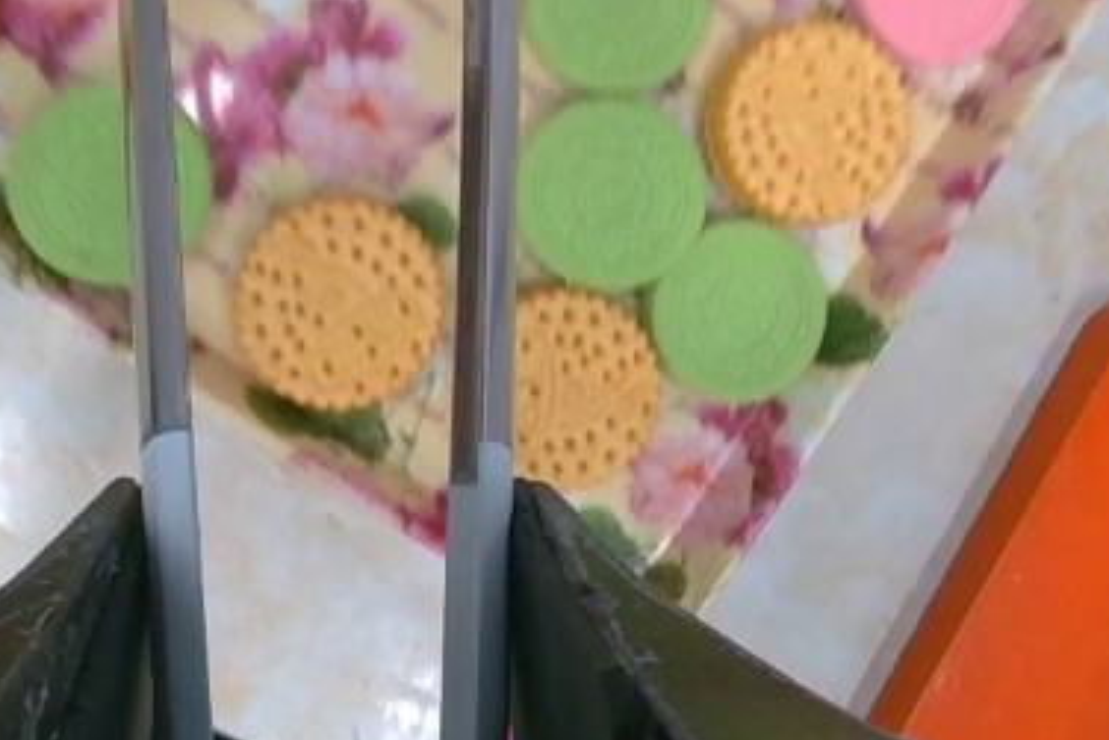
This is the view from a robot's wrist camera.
The green cookie seen at x=735, y=316 stays where it is. Does the orange cookie seen at x=334, y=278 need to be moved left or right to reach it?
1. right
2. left
1.
if the fingers only open to 3 cm, is the green cookie seen at x=735, y=316 too wide for them?
1. Yes
2. No
1.
